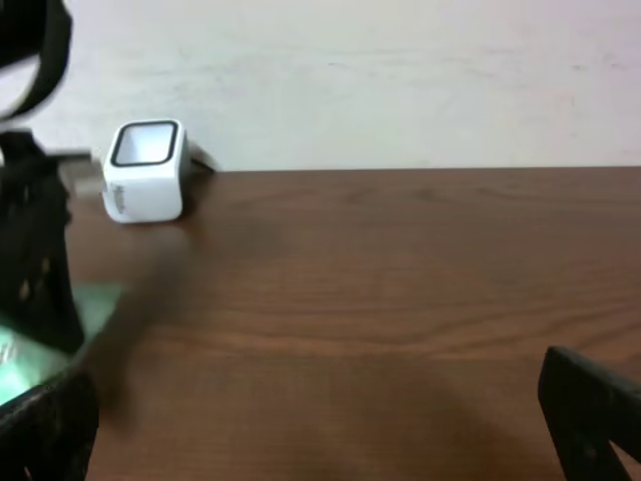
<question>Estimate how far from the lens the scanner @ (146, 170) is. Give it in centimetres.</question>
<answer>46.4 cm.</answer>
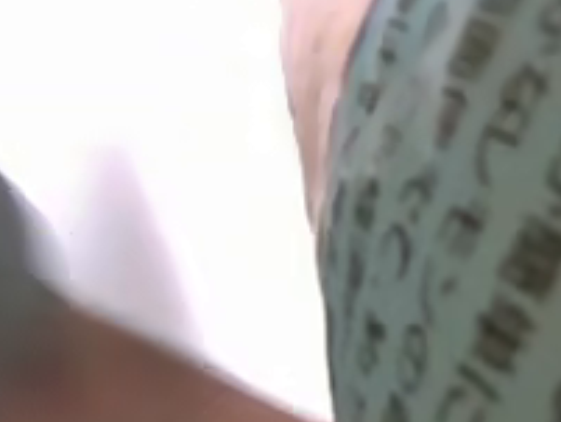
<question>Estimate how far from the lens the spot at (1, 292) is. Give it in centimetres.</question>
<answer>67.4 cm.</answer>
